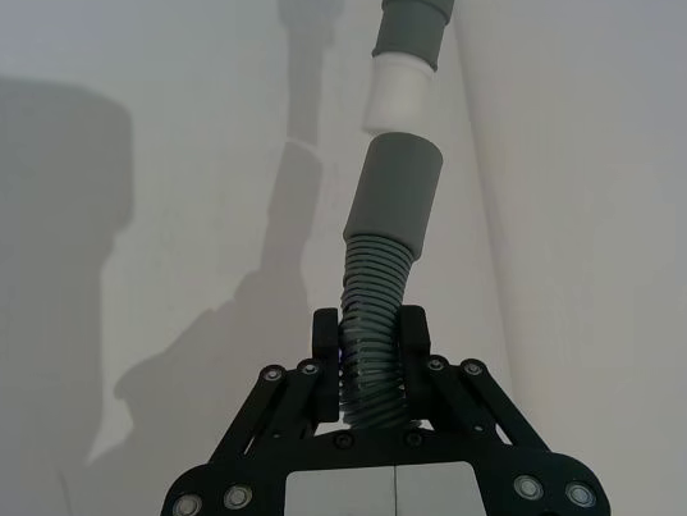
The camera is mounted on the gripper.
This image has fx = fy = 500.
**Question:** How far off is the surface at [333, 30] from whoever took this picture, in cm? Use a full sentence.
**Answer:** The camera sees the surface at [333, 30] at a depth of 29.0cm.

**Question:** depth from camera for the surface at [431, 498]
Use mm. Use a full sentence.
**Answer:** The surface at [431, 498] is at a depth of 103mm.

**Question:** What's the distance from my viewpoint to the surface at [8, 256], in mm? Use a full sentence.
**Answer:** From the viewpoint of this photo, the surface at [8, 256] is 161mm away.

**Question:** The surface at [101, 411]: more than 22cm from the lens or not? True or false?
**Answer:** False

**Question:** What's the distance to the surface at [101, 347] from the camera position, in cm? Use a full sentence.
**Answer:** The z-distance from the camera to the surface at [101, 347] is 17.7cm.

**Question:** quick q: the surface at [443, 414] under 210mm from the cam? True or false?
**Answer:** True

